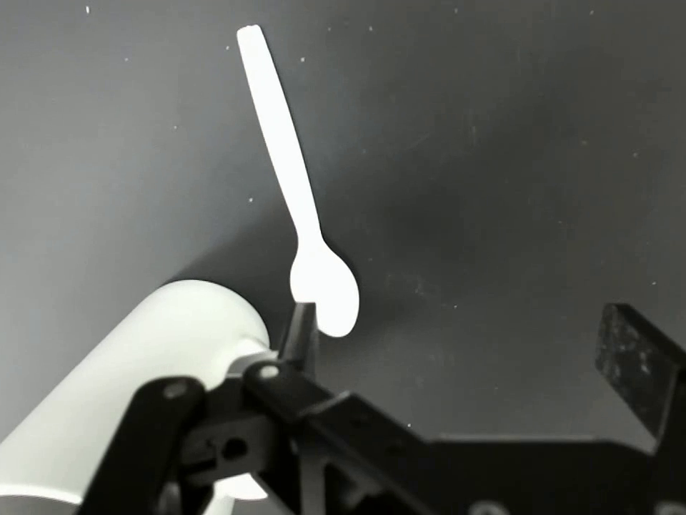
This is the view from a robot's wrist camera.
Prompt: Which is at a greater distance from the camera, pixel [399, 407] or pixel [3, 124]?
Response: pixel [399, 407]

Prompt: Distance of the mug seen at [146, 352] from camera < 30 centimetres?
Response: Yes

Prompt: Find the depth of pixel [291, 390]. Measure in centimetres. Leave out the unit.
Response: 10.9

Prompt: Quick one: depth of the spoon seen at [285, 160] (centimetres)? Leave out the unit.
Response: 22.9

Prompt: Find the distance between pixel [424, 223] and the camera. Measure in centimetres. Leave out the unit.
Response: 23.6

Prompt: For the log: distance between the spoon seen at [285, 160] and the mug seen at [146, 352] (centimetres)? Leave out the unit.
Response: 9.6

